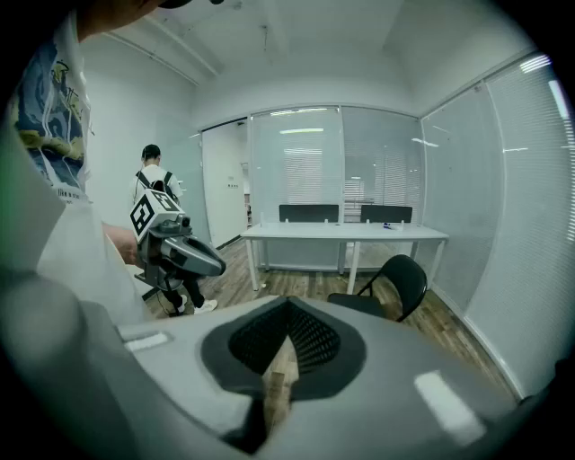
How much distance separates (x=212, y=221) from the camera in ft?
7.515

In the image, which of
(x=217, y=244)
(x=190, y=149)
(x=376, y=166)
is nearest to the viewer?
(x=376, y=166)

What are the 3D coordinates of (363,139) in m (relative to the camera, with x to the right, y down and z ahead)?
(0.994, -1.214, 1.442)

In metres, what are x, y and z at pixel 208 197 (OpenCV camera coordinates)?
(-1.407, -0.615, 2.170)

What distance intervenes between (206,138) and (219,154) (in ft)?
1.660

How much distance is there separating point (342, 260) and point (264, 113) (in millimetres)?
2411

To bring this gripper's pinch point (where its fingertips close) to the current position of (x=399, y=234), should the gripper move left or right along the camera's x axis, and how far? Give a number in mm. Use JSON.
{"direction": "right", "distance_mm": 1190}

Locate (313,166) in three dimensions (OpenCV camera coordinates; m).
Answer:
(0.330, -0.855, 1.658)

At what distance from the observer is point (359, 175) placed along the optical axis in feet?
5.153

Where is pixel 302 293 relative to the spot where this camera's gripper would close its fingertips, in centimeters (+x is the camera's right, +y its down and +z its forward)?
(18.2, 69.7, 144.8)

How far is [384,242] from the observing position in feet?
3.813

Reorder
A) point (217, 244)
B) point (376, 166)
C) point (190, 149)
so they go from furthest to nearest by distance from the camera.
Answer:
point (217, 244) > point (190, 149) > point (376, 166)

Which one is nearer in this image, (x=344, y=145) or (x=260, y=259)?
(x=344, y=145)

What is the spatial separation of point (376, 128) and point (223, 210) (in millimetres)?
3214

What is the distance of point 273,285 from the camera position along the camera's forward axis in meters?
1.722

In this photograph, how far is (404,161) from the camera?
1.383 meters

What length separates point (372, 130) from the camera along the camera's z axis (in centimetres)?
137.9

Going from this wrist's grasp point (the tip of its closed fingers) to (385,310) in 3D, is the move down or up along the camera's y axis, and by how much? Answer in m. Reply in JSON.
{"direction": "down", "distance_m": 0.777}

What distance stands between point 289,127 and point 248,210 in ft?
9.537

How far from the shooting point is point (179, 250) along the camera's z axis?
185 millimetres

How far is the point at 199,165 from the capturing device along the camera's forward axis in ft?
6.359

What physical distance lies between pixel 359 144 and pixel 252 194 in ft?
5.341

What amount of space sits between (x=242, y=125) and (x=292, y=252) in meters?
3.701

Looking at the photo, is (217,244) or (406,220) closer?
(406,220)

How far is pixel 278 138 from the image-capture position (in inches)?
64.53

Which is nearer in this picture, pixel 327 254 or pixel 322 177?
pixel 322 177

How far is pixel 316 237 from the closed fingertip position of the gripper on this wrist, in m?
1.185
